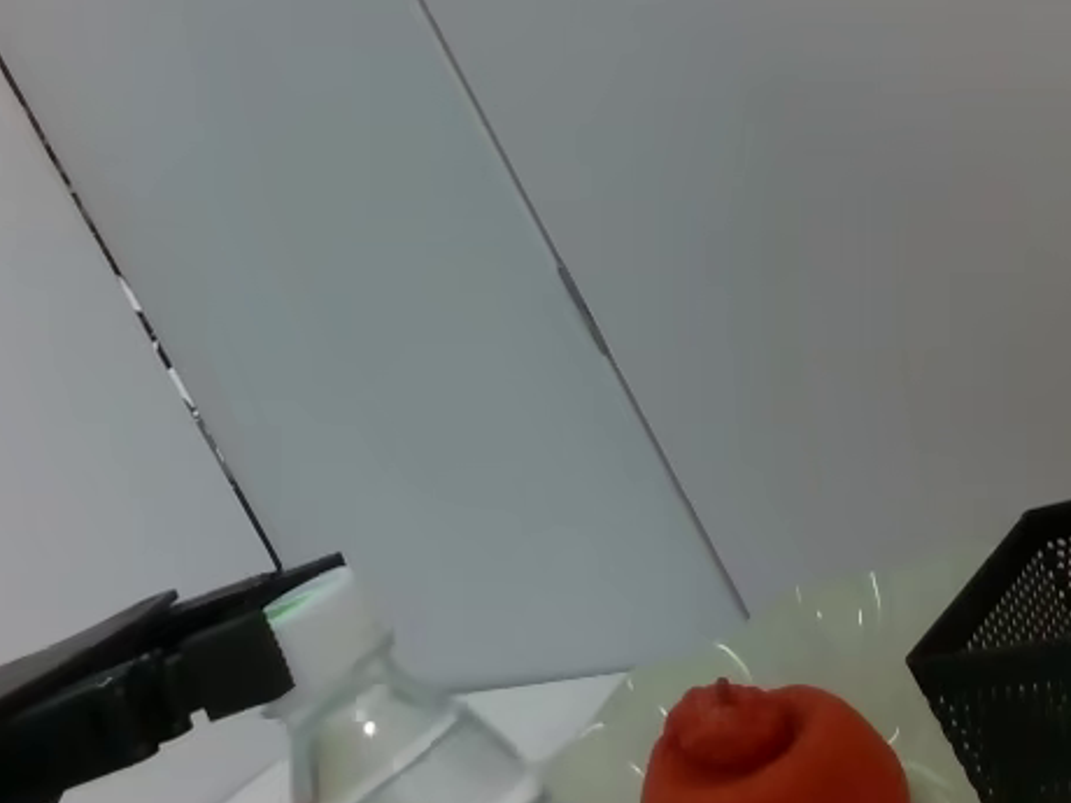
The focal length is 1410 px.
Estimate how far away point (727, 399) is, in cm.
62.2
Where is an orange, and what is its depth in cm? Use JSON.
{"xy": [774, 783], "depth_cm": 43.1}
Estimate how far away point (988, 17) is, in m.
0.475
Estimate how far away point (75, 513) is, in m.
0.905
